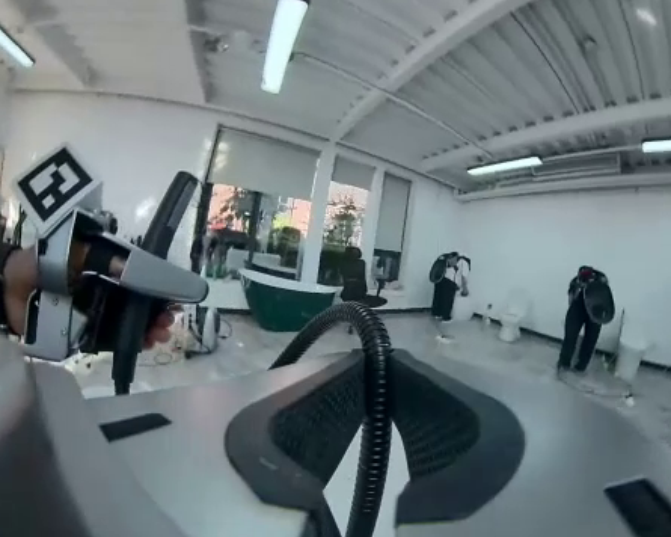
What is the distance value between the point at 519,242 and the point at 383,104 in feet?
10.608

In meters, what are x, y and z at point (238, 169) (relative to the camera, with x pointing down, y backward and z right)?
(-1.381, -3.064, -1.436)

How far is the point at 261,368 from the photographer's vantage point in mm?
2037

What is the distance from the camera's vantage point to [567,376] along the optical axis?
1.645 meters

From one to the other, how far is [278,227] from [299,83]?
6.528 feet

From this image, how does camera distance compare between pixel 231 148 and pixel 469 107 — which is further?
pixel 231 148

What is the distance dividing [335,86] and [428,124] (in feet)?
4.290

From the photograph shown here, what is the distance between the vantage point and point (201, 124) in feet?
8.649

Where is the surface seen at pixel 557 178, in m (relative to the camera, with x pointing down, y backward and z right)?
(-1.273, -2.204, 3.227)

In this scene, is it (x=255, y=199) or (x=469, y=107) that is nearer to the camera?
(x=469, y=107)

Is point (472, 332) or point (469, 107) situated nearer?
point (469, 107)

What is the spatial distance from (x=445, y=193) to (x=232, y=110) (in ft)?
13.410

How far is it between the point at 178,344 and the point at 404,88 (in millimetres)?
3428

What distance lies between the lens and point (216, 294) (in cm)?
314.2

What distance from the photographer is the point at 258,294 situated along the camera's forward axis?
276.5 cm

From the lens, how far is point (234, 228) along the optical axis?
324.0cm

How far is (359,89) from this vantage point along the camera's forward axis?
2.082 metres

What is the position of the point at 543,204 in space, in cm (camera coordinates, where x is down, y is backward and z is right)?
(-101.0, -271.3, 343.5)

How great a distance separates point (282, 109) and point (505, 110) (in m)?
2.865

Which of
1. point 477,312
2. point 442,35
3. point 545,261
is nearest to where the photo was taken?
point 442,35

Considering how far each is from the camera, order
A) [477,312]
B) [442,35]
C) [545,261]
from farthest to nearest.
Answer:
[477,312]
[545,261]
[442,35]

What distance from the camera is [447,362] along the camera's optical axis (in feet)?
7.419

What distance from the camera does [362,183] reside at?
3.675 meters
